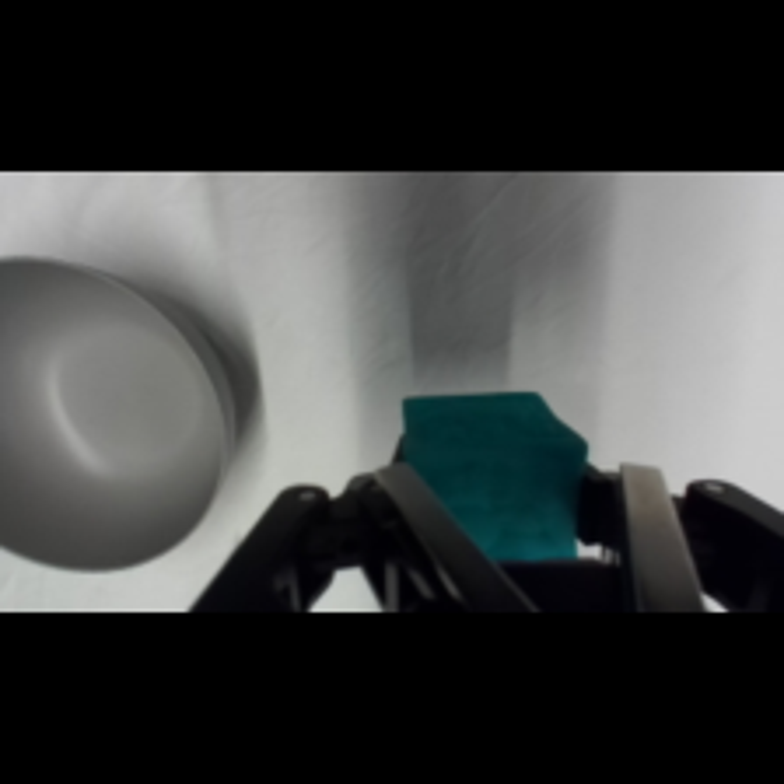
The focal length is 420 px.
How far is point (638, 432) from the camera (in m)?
0.27
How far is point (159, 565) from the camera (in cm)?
30.9
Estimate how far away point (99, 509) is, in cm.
27.1
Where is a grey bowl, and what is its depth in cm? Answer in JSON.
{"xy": [117, 414], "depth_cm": 27.9}
